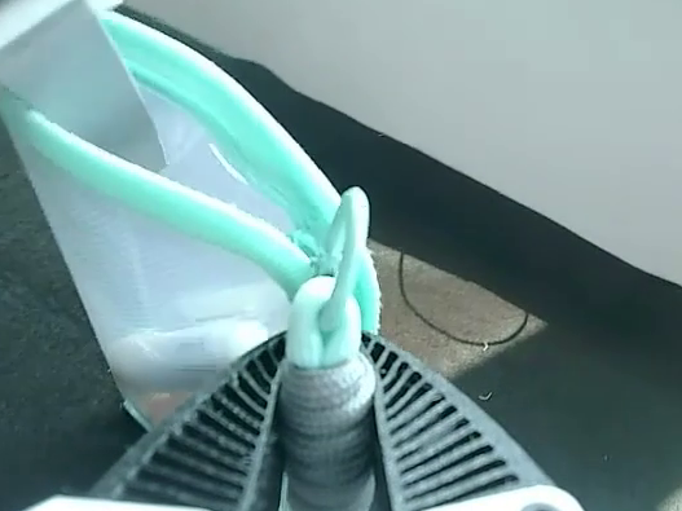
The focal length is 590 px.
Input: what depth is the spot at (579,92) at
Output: About 410mm from the camera.
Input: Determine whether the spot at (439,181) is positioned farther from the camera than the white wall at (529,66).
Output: yes
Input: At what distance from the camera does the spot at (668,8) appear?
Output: 351mm.
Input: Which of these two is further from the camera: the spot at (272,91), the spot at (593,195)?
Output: The spot at (272,91), it's more distant.
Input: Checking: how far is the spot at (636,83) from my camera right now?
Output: 389mm or so.
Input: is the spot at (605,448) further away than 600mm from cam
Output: no
